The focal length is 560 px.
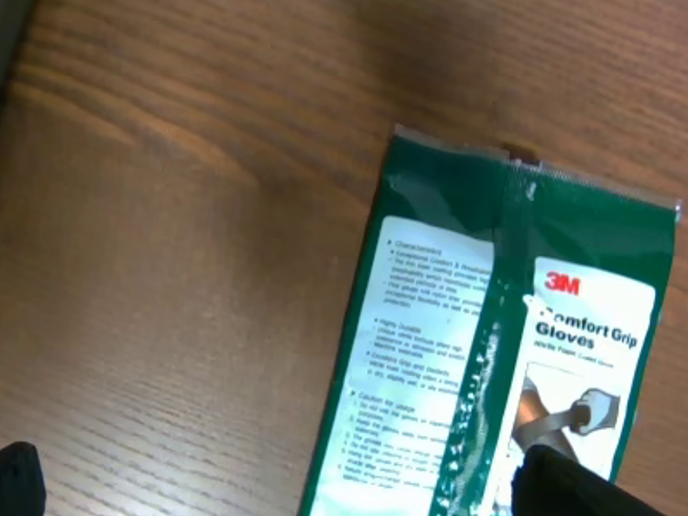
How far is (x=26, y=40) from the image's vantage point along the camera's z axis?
25.4 cm

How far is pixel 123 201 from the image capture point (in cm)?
25.1

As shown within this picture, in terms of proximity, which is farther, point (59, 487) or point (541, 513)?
point (59, 487)

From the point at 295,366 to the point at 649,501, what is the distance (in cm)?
17.2

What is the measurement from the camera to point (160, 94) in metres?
0.260

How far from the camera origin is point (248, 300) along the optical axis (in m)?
0.254

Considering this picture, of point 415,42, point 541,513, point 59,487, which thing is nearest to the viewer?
point 541,513

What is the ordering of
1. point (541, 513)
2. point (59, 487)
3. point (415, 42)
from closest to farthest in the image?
point (541, 513), point (59, 487), point (415, 42)

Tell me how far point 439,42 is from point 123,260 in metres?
0.183

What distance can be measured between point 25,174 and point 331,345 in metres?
0.163

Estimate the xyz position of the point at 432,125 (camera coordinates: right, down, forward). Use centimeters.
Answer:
(4.1, -6.3, 27.7)

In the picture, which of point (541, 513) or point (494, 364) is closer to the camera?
point (541, 513)

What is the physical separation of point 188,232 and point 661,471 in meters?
0.242

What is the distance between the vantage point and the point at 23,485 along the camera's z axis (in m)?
0.084

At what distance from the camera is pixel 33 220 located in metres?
0.244

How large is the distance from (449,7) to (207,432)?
233mm

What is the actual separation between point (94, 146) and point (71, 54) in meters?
0.047

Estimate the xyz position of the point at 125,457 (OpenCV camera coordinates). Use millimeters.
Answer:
(-97, 89, 238)

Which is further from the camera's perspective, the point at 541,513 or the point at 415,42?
the point at 415,42

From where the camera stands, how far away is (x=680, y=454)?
0.895 ft

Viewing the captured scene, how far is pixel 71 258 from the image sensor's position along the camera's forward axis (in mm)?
245

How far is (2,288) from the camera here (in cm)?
23.8

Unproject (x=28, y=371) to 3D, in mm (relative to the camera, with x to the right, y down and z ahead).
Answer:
(-142, 51, 236)
